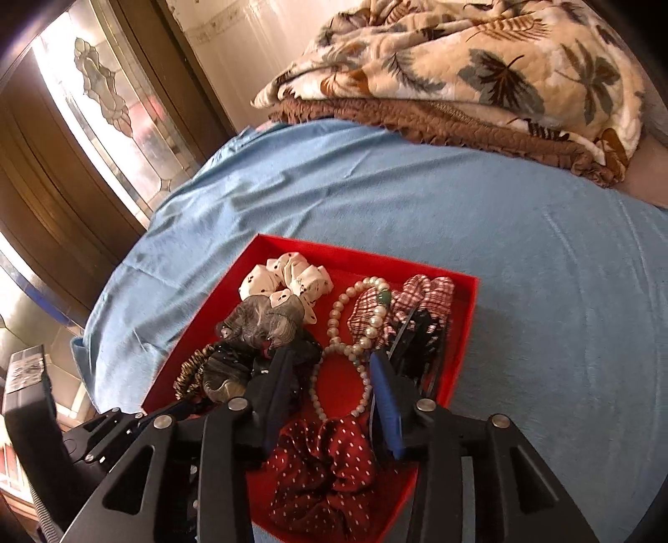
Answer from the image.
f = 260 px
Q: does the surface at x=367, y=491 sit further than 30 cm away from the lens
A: no
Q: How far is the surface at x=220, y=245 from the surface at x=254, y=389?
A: The distance is about 30.8 cm.
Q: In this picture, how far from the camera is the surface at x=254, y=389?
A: Roughly 8.6 cm.
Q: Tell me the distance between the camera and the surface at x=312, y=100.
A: About 48.1 cm from the camera.
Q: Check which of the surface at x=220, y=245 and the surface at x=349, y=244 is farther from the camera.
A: Farther: the surface at x=220, y=245
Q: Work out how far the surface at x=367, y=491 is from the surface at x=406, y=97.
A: That's roughly 52.6 cm.
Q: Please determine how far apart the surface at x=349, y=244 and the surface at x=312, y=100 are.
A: About 44.1 cm.
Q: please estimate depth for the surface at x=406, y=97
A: I'd say 34.4 cm.
